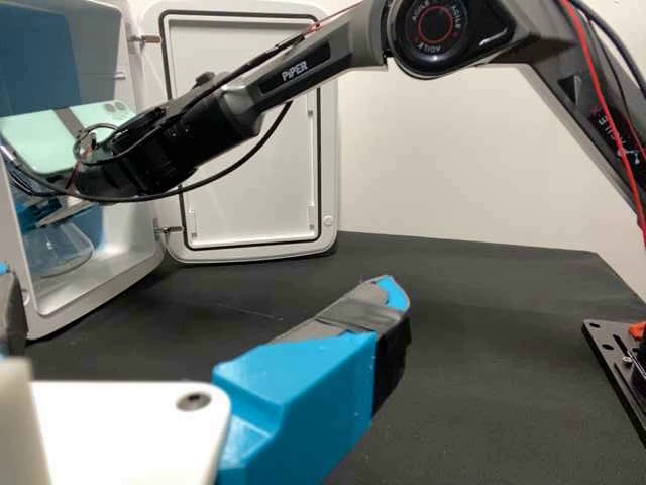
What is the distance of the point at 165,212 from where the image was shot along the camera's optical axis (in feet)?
2.153

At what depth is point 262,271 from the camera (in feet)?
2.204

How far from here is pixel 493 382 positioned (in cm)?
41.9

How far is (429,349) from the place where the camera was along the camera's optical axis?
0.470 m

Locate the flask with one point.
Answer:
[56,244]

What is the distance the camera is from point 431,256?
2.404ft

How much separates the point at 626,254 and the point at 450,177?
318 mm

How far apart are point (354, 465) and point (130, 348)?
26.9 cm

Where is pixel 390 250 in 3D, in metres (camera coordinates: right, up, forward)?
(0.117, -0.010, 0.758)

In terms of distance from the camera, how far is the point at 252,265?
693 mm

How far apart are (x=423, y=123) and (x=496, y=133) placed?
117mm

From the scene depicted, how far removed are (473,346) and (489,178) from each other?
38.3cm

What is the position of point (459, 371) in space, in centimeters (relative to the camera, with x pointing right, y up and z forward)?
(13.3, -12.1, 43.4)

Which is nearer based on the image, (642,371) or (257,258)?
(642,371)

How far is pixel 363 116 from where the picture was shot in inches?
30.60

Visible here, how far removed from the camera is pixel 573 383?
418mm

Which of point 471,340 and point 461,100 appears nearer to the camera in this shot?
point 471,340
